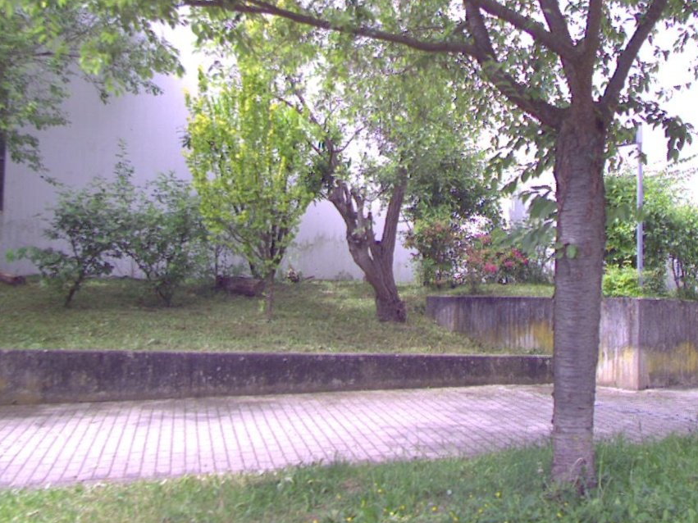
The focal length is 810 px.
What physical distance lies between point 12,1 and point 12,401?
20.0 ft

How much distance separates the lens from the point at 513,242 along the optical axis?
17.4 feet

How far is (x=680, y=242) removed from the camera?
9460 millimetres

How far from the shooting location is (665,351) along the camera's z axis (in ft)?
30.3

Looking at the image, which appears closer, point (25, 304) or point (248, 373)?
point (248, 373)

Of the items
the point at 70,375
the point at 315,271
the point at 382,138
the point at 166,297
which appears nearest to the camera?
the point at 70,375

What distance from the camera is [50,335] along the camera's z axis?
933cm

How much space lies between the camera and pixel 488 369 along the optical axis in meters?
9.38

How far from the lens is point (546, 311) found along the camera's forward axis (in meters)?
10.1

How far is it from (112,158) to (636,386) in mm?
10428

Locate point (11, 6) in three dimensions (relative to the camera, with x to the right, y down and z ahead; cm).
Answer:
(-131, -96, 320)

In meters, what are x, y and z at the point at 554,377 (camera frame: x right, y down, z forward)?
(2.41, 1.31, 9.52)

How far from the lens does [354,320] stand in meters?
11.0

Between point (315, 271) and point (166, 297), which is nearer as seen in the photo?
point (166, 297)

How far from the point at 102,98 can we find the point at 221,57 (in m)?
10.6

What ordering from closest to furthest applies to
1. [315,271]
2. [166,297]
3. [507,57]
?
1. [507,57]
2. [166,297]
3. [315,271]

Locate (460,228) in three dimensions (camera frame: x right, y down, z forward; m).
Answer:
(1.81, -0.52, 13.04)

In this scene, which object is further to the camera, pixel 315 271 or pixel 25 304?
pixel 315 271

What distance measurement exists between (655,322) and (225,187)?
216 inches

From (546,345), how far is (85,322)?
561 cm

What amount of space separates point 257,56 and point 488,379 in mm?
5136

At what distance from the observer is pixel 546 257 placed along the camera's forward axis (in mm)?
13363

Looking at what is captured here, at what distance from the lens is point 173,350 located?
28.7 feet
